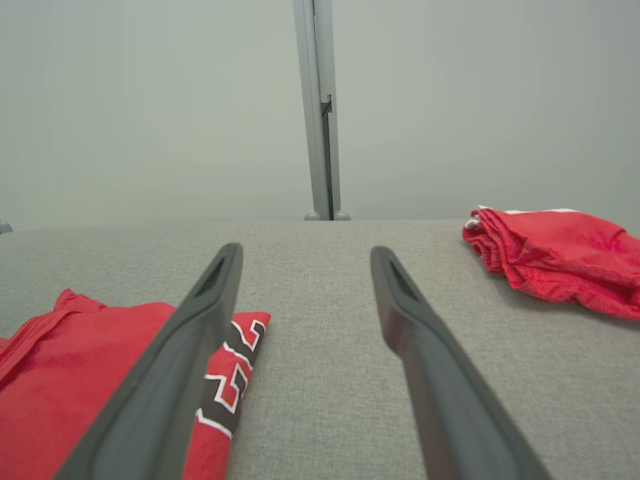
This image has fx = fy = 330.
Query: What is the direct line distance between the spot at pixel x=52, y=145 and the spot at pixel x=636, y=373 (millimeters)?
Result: ~1133 mm.
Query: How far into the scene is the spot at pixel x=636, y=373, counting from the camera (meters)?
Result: ~0.226 m.
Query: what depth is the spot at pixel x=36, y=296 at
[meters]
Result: ~0.351 m.
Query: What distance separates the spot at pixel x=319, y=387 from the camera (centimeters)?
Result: ~23.0 cm.
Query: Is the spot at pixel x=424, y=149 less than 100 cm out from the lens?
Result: Yep.
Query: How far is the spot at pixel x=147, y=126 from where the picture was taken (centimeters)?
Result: ~74.4 cm.
